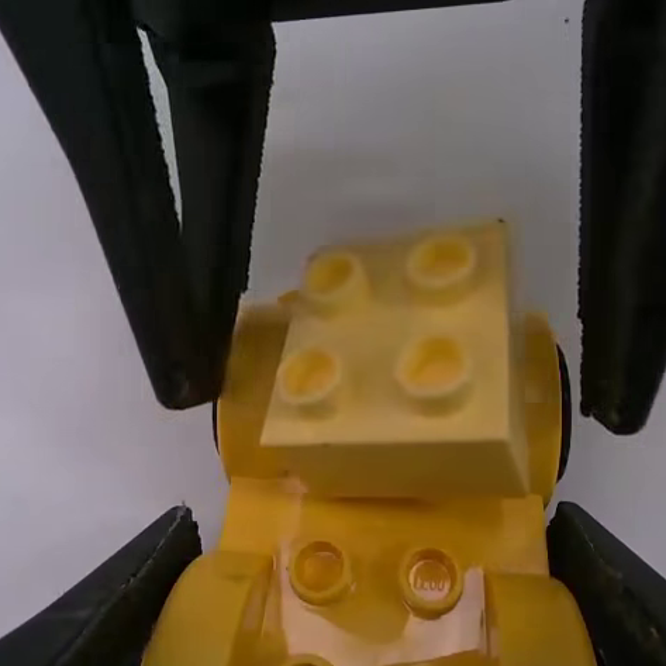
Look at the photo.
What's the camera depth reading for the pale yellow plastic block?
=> 7.5cm
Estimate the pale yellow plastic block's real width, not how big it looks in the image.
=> 3.2cm
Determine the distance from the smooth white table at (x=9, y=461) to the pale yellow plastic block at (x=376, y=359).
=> 9.9cm
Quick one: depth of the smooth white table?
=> 12.4cm
